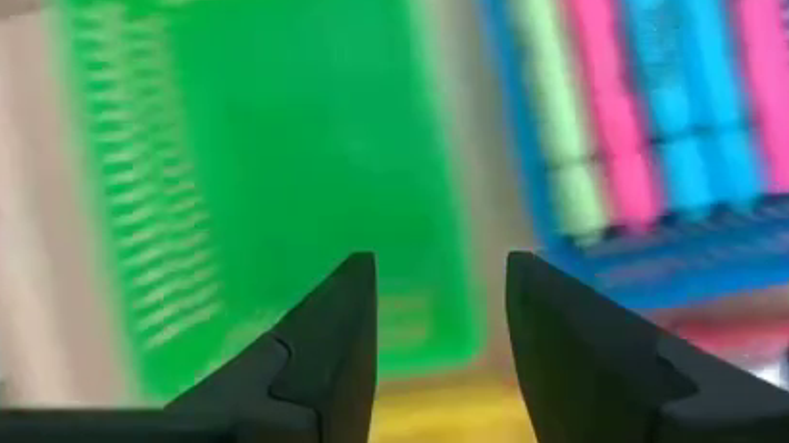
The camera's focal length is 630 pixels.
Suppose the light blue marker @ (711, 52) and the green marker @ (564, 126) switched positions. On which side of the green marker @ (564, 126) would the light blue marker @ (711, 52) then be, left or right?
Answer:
Left.
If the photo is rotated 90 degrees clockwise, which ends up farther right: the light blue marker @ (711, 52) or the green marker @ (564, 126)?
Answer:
The light blue marker.
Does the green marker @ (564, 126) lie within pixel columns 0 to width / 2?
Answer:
No.
